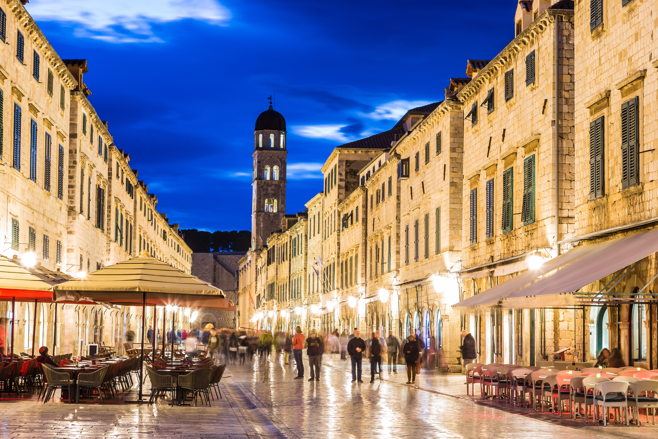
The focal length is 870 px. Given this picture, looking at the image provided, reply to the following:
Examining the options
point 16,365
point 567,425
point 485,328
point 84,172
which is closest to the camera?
point 567,425

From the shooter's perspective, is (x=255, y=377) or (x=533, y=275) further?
(x=255, y=377)

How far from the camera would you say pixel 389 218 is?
44.1 metres

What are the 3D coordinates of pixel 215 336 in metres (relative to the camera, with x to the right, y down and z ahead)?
(-4.81, 4.94, 36.63)

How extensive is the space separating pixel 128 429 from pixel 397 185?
3118cm

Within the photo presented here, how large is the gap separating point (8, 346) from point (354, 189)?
3603 centimetres

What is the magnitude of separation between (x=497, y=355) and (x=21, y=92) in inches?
688

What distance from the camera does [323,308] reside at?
62837 mm

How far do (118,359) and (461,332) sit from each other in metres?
12.8

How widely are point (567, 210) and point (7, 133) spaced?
16.5 metres

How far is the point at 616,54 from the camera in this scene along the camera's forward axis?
65.1ft

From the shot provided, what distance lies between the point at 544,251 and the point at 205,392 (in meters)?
10.7

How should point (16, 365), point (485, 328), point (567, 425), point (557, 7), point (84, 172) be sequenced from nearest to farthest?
point (567, 425) < point (16, 365) < point (557, 7) < point (485, 328) < point (84, 172)

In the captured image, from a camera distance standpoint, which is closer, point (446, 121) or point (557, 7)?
point (557, 7)

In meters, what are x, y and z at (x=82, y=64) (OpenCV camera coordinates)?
(-11.50, -7.23, 40.42)

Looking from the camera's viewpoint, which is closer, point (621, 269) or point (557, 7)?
point (621, 269)

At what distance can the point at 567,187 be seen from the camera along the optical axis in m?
23.4

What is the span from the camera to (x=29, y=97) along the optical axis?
29310 mm

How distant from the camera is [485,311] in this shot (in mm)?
21922

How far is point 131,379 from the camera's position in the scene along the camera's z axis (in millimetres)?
22992

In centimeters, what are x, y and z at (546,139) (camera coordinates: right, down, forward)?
(598, -221, 2386)

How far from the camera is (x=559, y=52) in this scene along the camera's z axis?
77.1 feet

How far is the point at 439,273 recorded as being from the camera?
3330 cm
